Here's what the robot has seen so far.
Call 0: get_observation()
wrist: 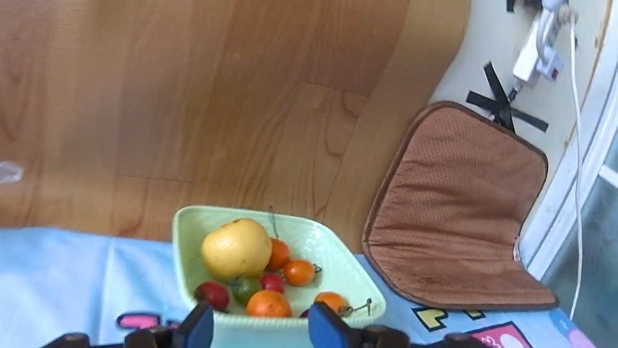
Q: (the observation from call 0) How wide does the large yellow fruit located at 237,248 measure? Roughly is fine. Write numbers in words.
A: seven centimetres
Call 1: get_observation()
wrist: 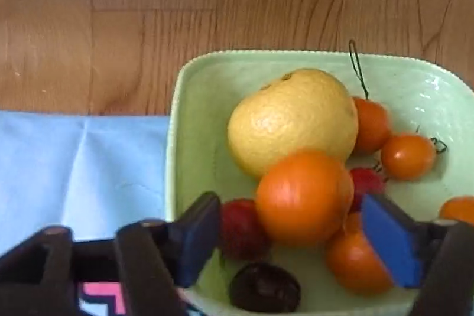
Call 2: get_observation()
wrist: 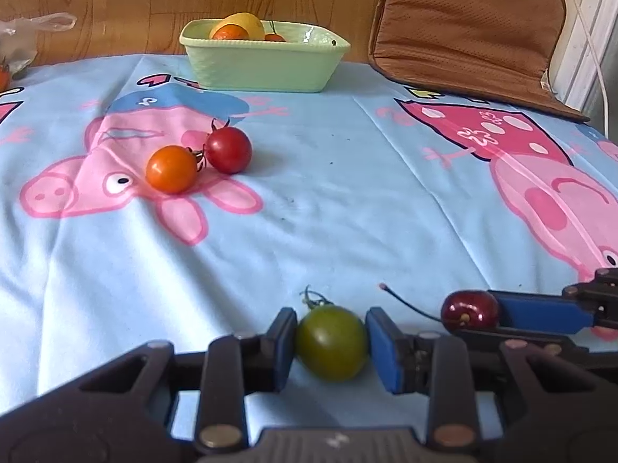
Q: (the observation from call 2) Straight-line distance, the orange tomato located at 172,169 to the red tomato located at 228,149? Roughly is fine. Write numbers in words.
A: four centimetres
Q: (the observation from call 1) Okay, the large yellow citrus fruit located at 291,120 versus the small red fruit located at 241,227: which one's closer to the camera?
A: the small red fruit
